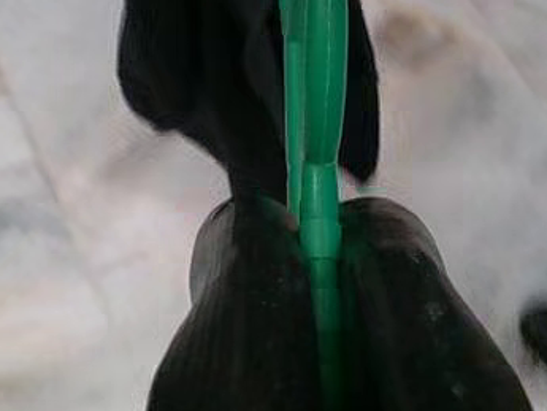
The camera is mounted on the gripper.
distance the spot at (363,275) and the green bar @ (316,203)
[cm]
1.4 centimeters
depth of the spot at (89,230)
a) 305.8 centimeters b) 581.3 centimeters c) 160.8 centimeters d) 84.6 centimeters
d
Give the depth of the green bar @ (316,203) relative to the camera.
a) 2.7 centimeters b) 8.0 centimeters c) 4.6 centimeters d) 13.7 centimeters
b
